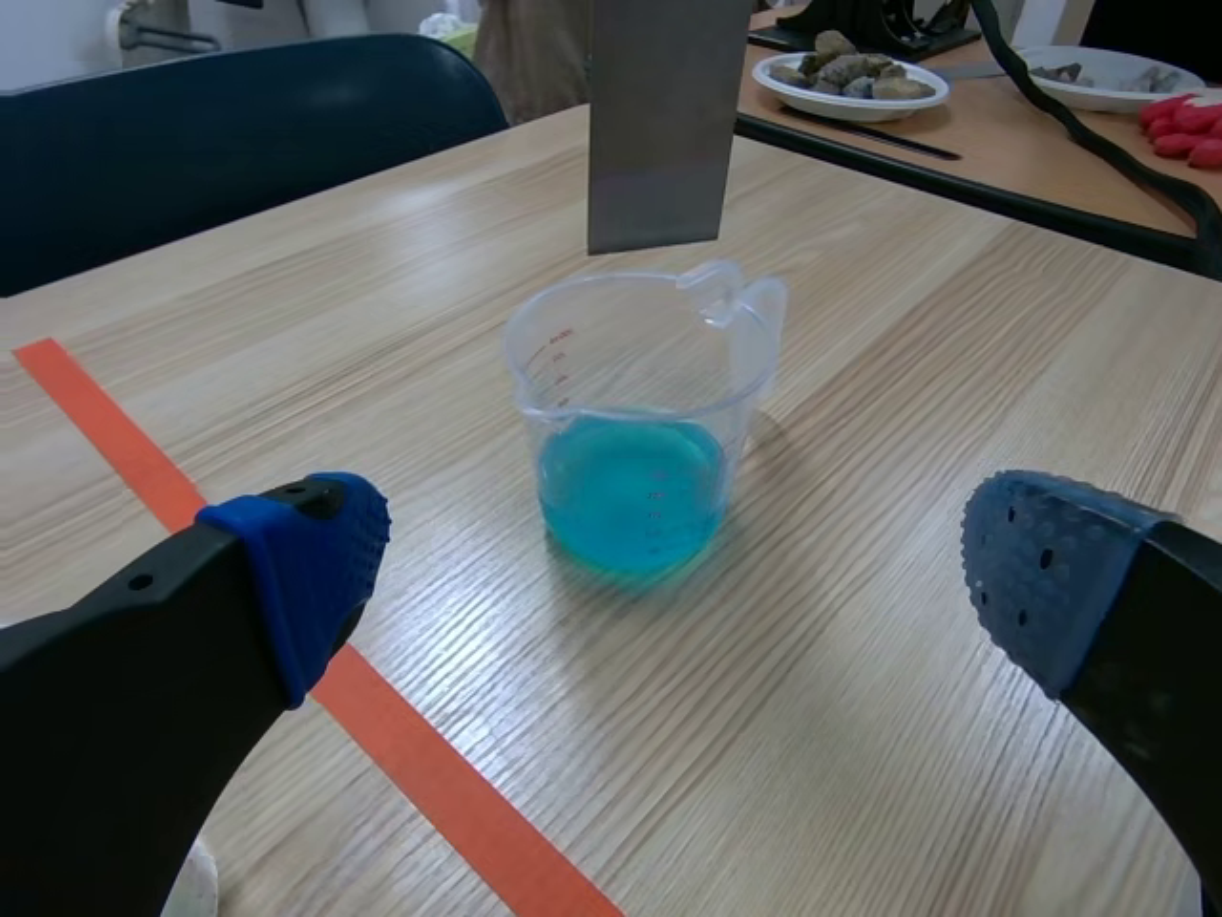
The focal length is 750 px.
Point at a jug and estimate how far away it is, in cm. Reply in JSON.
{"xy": [642, 371], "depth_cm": 32.0}
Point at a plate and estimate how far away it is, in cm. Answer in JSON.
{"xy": [833, 106], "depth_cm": 64.5}
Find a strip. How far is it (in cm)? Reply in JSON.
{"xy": [520, 864], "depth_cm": 21.4}
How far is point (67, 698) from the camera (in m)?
0.065
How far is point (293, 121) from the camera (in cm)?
57.0
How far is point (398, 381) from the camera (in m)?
0.383
